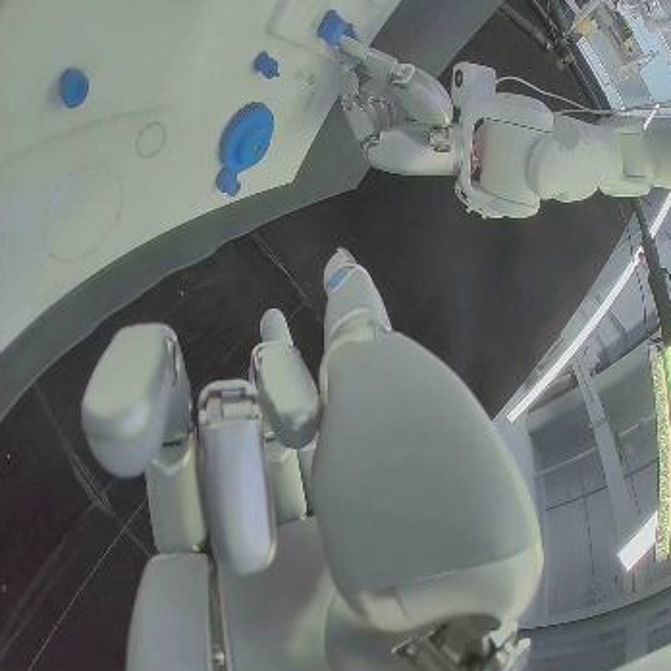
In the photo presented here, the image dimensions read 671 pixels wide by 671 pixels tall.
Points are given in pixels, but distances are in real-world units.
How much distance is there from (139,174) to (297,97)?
0.180m

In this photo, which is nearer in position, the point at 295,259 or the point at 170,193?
the point at 170,193

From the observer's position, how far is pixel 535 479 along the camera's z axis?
2185 mm

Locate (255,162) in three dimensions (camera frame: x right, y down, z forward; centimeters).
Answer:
(-8.4, -14.4, 24.4)

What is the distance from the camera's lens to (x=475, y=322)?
1003mm

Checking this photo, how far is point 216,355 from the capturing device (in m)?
0.759

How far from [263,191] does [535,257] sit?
1.013 metres

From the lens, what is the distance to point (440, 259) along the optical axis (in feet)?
3.069

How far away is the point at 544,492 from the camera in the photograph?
209.4 cm

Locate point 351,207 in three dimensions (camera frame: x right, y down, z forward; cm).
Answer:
(5.8, -38.3, 92.8)

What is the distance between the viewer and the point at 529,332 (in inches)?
37.67

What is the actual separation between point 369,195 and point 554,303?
866 mm

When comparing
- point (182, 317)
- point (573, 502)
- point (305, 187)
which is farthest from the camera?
point (573, 502)

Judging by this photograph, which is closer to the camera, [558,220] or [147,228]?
[147,228]

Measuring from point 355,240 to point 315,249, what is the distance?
16.2 cm

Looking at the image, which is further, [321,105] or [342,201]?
[342,201]

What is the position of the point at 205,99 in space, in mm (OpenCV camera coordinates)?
(-102, -148, 159)

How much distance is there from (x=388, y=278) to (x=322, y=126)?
70.8 centimetres

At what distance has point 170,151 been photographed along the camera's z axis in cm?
16.7

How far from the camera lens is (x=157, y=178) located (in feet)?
0.568

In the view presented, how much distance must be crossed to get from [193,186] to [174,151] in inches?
1.92

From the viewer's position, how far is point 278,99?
0.739ft

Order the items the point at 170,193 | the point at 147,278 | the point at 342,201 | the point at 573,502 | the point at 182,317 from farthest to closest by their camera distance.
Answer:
the point at 573,502, the point at 342,201, the point at 182,317, the point at 147,278, the point at 170,193
